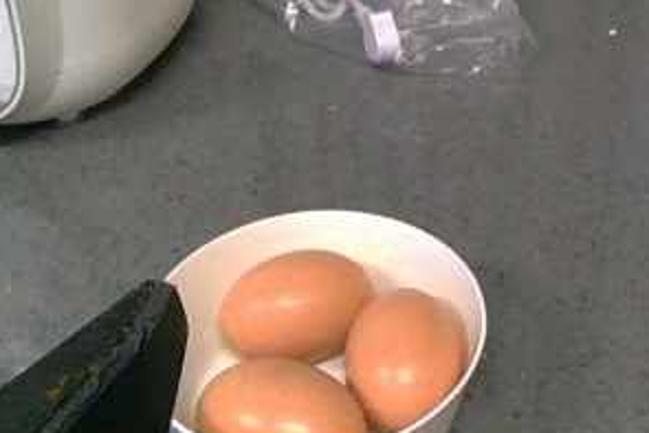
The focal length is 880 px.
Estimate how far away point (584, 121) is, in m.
0.512
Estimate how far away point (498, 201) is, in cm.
44.2
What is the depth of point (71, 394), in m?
0.077
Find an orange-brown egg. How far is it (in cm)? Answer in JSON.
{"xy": [291, 306], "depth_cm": 32.0}
